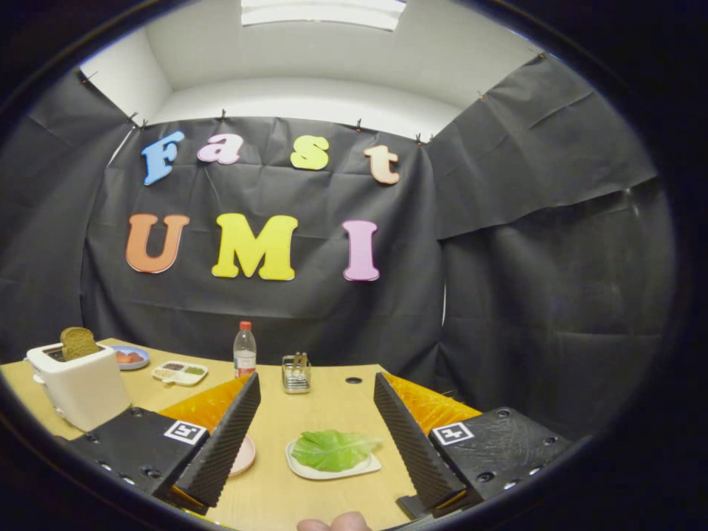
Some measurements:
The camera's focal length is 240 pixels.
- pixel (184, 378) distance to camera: 18.4in
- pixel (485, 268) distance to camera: 34.9in
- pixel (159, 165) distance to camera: 31.1in
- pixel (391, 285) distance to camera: 43.2in
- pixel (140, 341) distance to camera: 26.0in
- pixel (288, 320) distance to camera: 37.0in
